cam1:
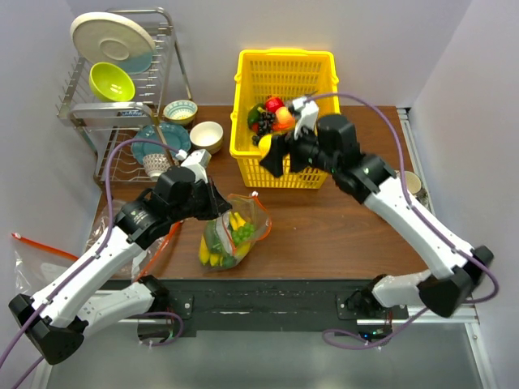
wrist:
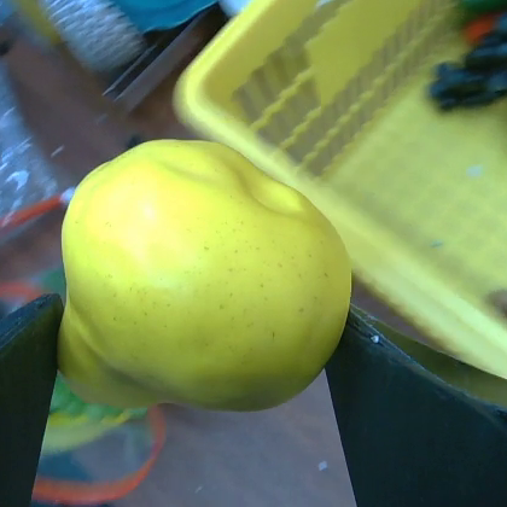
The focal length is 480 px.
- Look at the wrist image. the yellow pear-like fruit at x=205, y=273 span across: 7.0 centimeters
